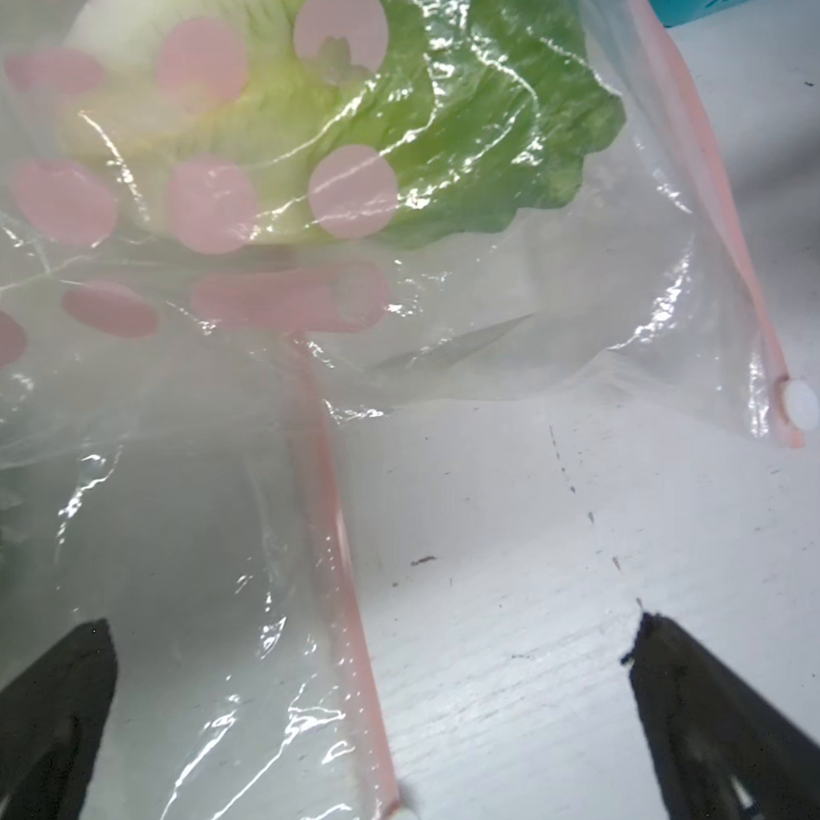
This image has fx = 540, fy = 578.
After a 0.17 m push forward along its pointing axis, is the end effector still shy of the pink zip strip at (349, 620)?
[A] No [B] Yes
[A] No

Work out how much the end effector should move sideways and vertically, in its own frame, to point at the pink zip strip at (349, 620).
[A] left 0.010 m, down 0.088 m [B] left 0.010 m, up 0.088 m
[A] left 0.010 m, down 0.088 m

